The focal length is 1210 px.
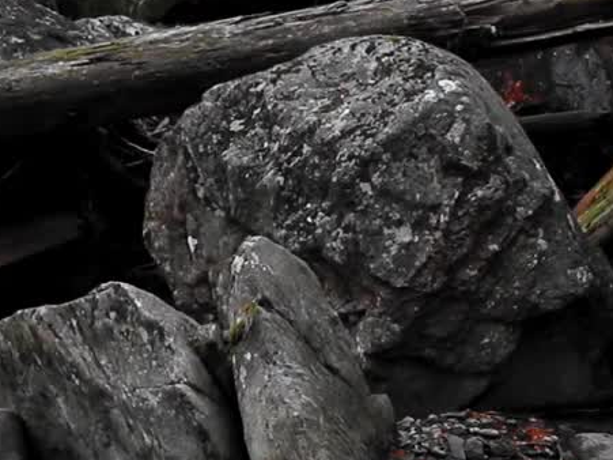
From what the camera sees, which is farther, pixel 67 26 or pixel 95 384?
pixel 67 26

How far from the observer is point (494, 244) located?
7478 millimetres

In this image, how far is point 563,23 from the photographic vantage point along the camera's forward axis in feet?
30.6

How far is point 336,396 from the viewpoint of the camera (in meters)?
6.18

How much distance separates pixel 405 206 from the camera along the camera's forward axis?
295 inches

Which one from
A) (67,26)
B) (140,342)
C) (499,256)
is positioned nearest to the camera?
(140,342)

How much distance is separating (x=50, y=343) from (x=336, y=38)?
11.9ft

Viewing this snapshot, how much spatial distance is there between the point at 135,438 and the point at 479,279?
2520 mm

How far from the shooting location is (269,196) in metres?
7.75

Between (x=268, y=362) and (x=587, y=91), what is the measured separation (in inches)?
263

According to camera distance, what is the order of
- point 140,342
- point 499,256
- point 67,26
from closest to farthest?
point 140,342, point 499,256, point 67,26

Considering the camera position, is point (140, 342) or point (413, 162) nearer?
point (140, 342)

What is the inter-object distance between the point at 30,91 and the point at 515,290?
366cm

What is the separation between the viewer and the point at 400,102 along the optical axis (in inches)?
302

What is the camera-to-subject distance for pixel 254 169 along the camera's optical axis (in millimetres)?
7850

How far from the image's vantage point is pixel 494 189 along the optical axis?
7482 millimetres

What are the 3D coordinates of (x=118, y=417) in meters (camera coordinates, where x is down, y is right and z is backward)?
(0.95, -0.95, -6.04)

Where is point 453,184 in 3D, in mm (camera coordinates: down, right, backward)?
(-273, 887, -7475)

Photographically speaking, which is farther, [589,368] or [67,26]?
[67,26]

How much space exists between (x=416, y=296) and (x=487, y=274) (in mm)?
454

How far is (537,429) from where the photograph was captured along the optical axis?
722cm

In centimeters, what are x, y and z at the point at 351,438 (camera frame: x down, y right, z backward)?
(103, 22, -597)

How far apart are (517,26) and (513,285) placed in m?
2.62
